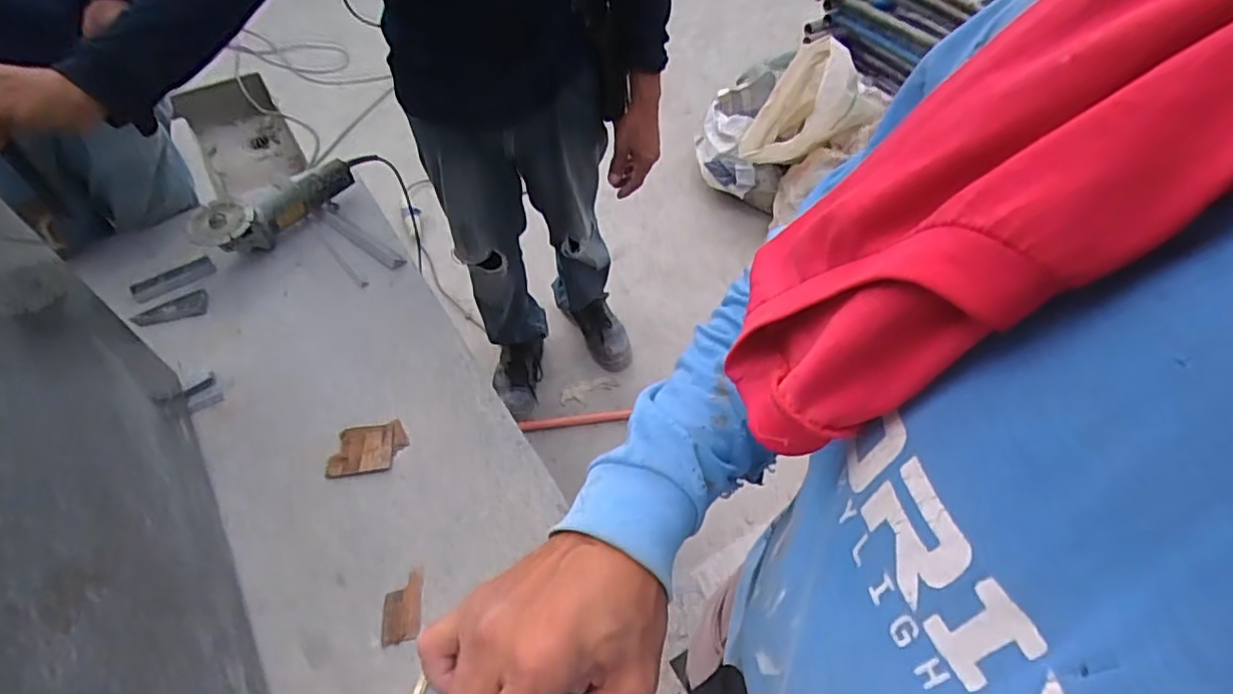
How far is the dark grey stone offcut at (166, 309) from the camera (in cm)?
105.1
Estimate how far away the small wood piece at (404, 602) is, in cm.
78.2
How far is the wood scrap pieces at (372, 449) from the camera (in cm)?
90.9
